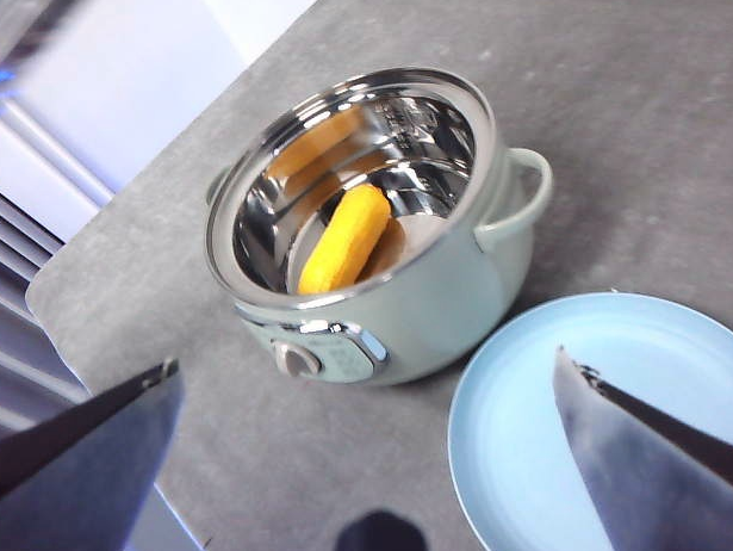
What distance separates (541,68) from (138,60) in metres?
1.114

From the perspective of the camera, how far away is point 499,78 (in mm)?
605

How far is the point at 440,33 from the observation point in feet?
2.338

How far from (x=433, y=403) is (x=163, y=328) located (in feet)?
1.096

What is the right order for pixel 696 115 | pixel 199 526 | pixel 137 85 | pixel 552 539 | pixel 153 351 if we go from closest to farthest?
pixel 552 539, pixel 199 526, pixel 696 115, pixel 153 351, pixel 137 85

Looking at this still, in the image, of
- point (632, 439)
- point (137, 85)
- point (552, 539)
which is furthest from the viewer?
point (137, 85)

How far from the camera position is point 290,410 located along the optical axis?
0.464 m

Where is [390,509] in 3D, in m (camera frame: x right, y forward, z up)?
(0.017, 0.380, -0.165)

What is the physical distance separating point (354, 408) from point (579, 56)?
43.6 cm

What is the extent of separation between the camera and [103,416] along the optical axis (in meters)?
0.097

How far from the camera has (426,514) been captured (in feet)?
1.207

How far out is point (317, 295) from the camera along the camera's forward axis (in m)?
0.341

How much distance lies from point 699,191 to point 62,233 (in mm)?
1435

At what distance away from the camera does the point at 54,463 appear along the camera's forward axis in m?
0.083

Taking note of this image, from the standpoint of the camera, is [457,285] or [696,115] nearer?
[457,285]

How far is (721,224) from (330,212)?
1.036 ft

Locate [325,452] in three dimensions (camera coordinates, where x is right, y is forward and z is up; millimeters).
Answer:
(-32, 426, -140)

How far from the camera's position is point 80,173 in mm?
1371

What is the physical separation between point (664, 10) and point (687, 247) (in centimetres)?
31.1

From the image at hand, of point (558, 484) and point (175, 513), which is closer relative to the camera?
point (558, 484)

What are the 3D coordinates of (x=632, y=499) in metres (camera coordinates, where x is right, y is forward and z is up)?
(0.049, 0.100, -0.042)

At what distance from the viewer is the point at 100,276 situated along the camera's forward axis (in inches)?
27.94
